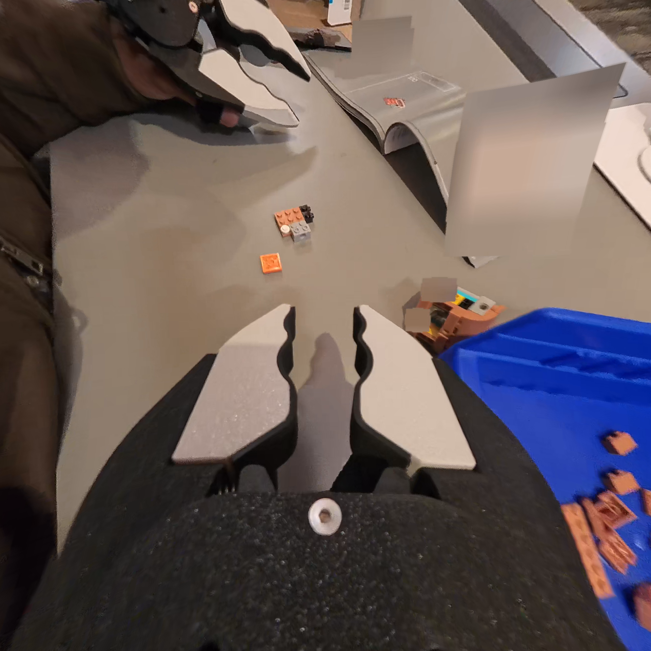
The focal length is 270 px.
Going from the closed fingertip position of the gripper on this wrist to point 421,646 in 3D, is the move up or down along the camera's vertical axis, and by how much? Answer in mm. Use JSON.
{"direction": "down", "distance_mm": 52}

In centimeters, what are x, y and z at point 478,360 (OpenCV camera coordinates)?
(9.8, 2.3, 17.4)

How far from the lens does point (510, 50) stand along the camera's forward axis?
38.6 centimetres

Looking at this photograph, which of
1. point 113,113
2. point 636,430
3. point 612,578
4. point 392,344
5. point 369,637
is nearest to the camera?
point 369,637

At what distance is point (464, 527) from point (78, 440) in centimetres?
23.5

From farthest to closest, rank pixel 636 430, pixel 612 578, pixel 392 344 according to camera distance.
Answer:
pixel 636 430 → pixel 612 578 → pixel 392 344

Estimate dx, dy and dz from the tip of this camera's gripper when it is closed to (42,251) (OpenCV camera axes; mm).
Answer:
(-232, -53, 80)

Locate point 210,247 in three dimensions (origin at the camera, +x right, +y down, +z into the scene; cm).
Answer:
(-10.2, -6.9, 24.2)

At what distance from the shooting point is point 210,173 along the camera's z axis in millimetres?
271

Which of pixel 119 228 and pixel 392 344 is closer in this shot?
pixel 392 344

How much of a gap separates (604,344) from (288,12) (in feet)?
1.749

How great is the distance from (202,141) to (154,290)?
0.570 ft

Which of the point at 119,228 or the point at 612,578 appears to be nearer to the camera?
the point at 612,578

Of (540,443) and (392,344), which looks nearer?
(392,344)

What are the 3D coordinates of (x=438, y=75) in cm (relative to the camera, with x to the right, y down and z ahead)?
(14.7, -32.5, 35.4)

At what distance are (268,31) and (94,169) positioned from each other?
204mm

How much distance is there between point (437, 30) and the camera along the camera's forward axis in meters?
0.390

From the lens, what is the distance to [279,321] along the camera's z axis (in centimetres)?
11.2

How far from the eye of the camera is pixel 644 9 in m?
2.256

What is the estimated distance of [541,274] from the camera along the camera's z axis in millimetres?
259

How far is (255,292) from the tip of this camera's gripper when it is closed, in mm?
106

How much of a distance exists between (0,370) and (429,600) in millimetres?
238

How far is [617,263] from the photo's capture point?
26.9 cm

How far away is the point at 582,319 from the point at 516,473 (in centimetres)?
10.1

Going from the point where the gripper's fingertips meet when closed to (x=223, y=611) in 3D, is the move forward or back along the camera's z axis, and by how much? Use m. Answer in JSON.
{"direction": "back", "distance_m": 0.105}

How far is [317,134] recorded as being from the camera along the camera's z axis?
301 mm

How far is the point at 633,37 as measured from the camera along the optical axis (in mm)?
2078
